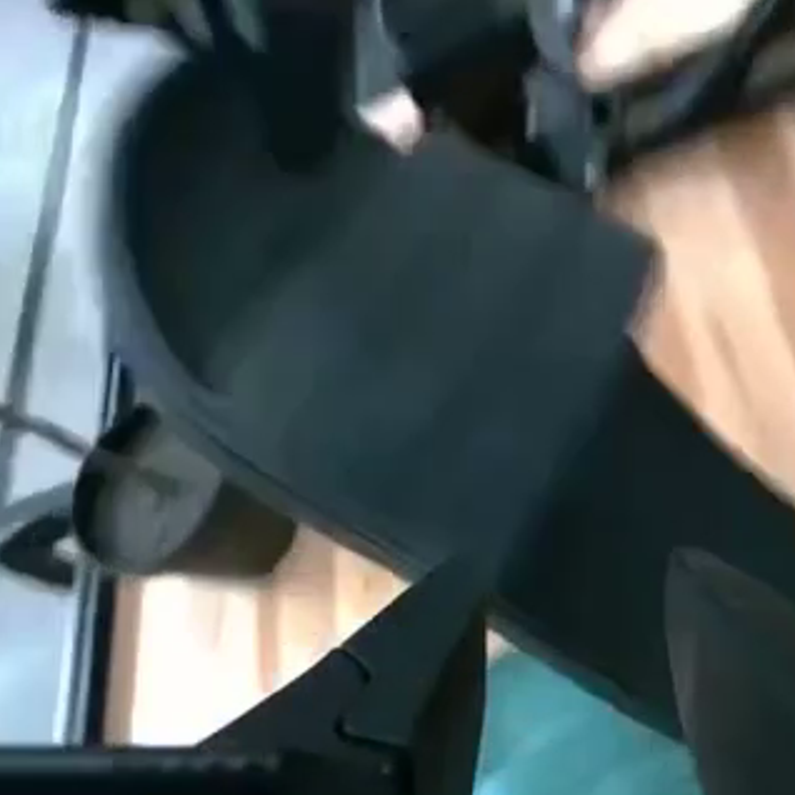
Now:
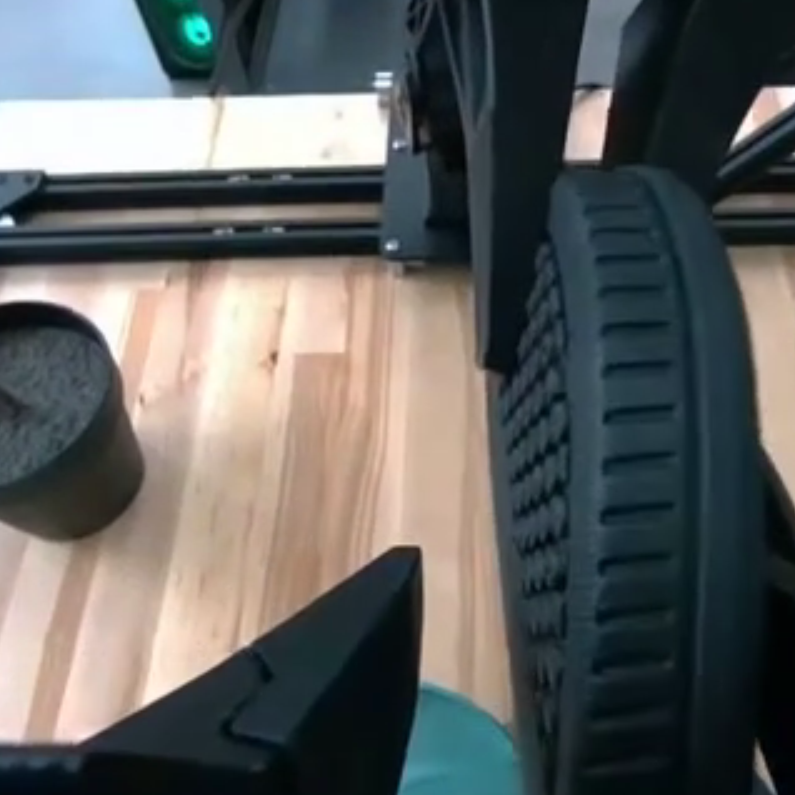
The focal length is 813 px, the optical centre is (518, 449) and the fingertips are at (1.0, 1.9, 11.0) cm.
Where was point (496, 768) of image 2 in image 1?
[616, 715]
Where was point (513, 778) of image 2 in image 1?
[634, 722]
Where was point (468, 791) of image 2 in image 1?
[610, 733]
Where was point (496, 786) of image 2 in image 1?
[629, 728]
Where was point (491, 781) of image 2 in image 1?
[622, 724]
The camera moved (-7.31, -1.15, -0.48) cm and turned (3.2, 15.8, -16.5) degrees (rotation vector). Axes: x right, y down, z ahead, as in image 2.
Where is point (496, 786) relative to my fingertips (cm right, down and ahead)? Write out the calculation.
In image 1: (629, 728)
Lens distortion: small
With the camera's turn undone = (629, 728) rotated by (-3.2, -15.8, 16.5) degrees = (312, 772)
Disparity in x = 312 - 496 = -184 px
Pixels from centre = 312 - 518 = -206 px
Depth = (focal length * move right - pixels from centre * move ahead) / disparity = (813 * (-7.31) - (-206) * (-0.48)) / (-184) = (-5943.03 - 98.88) / (-184) = -6041.91 / (-184) = 32.8 cm
Right of the camera = (x - centre x) * depth / focal length = (496 - 518) * 32.8 / 813 = -0.9 cm
Down from the camera = (y - centre y) * depth / focal length = (786 - 449) * 32.8 / 813 = 13.6 cm
From the fingertips = (right, down, depth) - fingertips = (-0.9, 13.6, 32.8) - (1.0, 1.9, 11.0) = (-1.9, 11.7, 21.8) cm
Would closing now pinch that exact spot? no
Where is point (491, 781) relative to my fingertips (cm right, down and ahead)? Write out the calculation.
In image 1: (622, 724)
Lens distortion: small
With the camera's turn undone = (622, 724) rotated by (-3.2, -15.8, 16.5) degrees = (306, 766)
Disparity in x = 306 - 491 = -185 px
Pixels from centre = 306 - 518 = -212 px
Depth = (focal length * move right - pixels from centre * move ahead) / disparity = (813 * (-7.31) - (-212) * (-0.48)) / (-185) = (-5943.03 - 101.76) / (-185) = -6044.79 / (-185) = 32.7 cm
Right of the camera = (x - centre x) * depth / focal length = (491 - 518) * 32.7 / 813 = -1.1 cm
Down from the camera = (y - centre y) * depth / focal length = (781 - 449) * 32.7 / 813 = 13.4 cm
From the fingertips = (right, down, depth) - fingertips = (-1.1, 13.4, 32.7) - (1.0, 1.9, 11.0) = (-2.1, 11.5, 21.7) cm
Would closing now pinch that exact spot? no
